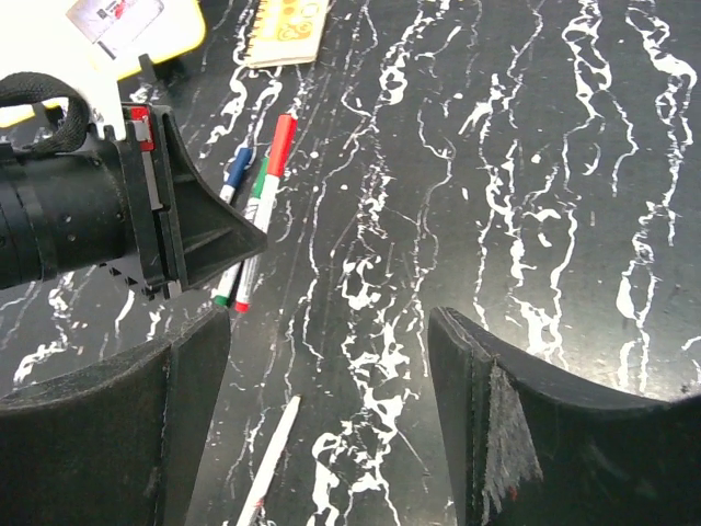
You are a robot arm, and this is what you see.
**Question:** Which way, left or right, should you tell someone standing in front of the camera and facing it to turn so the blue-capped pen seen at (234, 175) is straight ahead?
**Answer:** right

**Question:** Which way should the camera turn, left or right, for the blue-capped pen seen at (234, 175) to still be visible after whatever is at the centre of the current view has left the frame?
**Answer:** left

